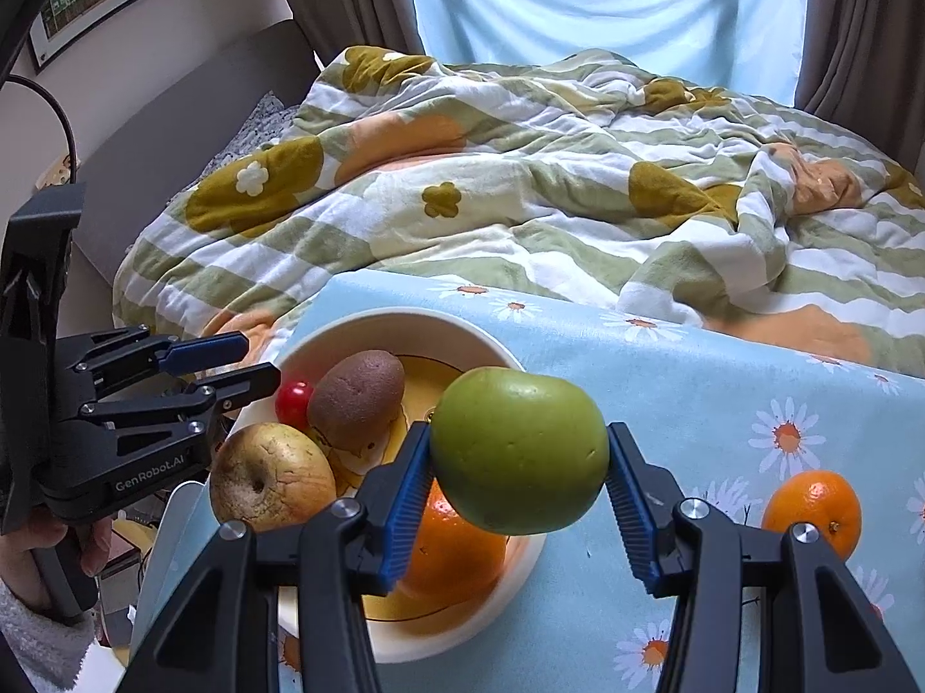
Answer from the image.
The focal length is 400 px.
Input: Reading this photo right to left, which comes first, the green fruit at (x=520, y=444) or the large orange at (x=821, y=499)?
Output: the large orange
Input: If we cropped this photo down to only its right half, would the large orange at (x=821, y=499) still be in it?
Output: yes
